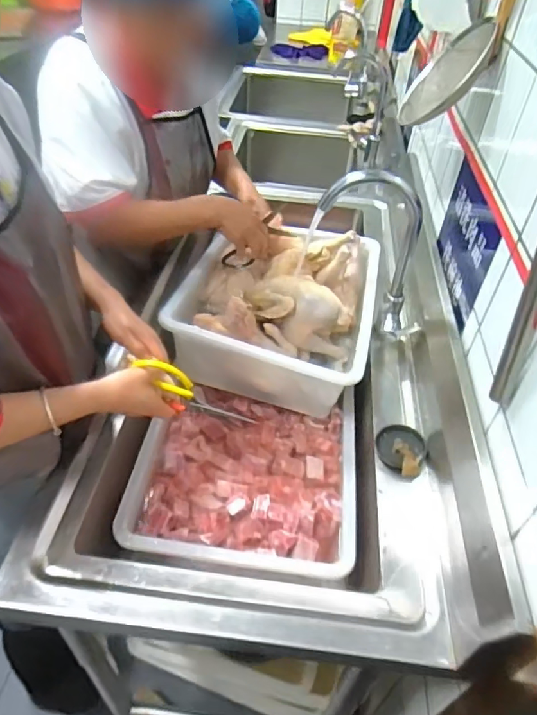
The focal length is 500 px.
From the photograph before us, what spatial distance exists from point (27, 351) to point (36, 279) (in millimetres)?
86

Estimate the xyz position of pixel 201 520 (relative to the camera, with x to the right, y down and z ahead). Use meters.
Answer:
(-0.108, 0.262, 0.811)

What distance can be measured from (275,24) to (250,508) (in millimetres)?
2504

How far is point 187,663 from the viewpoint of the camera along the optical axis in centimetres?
115.6

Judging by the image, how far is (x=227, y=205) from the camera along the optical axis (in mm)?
927

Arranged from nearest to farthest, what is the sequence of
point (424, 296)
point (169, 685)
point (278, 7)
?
1. point (424, 296)
2. point (169, 685)
3. point (278, 7)

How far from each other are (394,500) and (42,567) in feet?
1.571

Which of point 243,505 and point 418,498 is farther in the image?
point 243,505

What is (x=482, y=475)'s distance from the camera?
2.013 ft

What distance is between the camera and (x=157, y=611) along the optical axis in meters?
0.618

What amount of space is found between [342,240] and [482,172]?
0.899 feet

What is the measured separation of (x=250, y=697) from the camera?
1.111 meters

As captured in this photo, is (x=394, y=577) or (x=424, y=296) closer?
(x=394, y=577)

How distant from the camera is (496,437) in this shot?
62.5 centimetres

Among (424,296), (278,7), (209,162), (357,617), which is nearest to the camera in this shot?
(357,617)

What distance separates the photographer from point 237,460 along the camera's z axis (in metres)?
0.907

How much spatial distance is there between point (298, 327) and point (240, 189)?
1.238 ft

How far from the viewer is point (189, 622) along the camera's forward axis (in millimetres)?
607

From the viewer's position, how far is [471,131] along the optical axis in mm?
846

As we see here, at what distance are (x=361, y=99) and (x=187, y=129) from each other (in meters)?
1.121

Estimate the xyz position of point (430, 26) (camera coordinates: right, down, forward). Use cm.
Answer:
(40.4, -82.9, 126.0)

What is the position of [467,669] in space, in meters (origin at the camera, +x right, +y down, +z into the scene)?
(0.481, 0.754, 1.216)

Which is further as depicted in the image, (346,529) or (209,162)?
(209,162)
